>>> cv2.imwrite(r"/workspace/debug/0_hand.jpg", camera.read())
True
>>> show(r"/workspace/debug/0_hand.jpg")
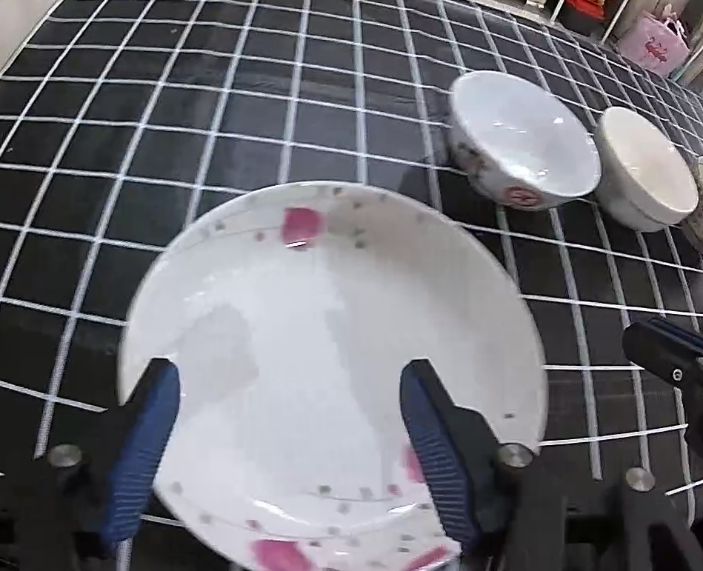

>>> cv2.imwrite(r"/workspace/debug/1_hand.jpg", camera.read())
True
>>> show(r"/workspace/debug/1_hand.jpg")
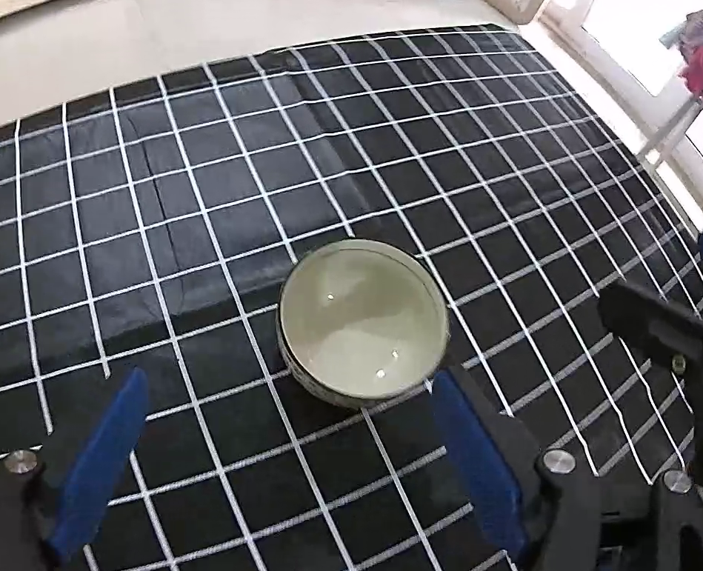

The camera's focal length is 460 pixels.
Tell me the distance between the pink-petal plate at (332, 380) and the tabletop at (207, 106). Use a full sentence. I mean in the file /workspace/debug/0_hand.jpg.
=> A straight line from the pink-petal plate at (332, 380) to the tabletop at (207, 106) would be 20.8 centimeters long.
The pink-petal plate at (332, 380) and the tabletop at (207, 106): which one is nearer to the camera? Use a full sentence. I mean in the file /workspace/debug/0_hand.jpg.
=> Between the tabletop at (207, 106) and the pink-petal plate at (332, 380), the nearer to the camera turns out to be the pink-petal plate.
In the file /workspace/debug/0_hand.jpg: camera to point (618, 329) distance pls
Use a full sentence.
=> Point (618, 329) sits 28.6 centimeters from the camera.
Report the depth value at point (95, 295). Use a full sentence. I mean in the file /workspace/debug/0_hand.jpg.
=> The z-distance from the camera to point (95, 295) is 21.2 centimeters.
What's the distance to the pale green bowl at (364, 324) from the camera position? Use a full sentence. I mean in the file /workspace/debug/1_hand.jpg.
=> Looking through the camera, the pale green bowl at (364, 324) is about 31.8 centimeters away.
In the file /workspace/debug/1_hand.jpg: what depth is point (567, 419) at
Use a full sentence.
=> Point (567, 419) has a depth from the camera of 32.8 centimeters.
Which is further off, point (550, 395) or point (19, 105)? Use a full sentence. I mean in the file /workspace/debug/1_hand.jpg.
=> Measured from the camera, the farther of point (550, 395) and point (19, 105) is point (19, 105).
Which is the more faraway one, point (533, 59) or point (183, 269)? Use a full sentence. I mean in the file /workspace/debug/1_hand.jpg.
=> Comparing point (533, 59) with point (183, 269), the object at greater depth is point (533, 59).
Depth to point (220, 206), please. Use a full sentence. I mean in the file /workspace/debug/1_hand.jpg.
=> Point (220, 206) lies at roughly 34.3 centimeters from the camera.
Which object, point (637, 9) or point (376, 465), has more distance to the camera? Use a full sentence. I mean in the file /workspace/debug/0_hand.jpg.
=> Out of point (637, 9) and point (376, 465), the one further from the camera is point (637, 9).
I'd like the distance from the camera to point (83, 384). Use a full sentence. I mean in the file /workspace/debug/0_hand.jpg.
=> Point (83, 384) is at a depth of 19.0 centimeters.
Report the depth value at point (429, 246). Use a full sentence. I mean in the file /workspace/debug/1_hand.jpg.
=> Seen from the camera, point (429, 246) lies at a depth of 37.0 centimeters.
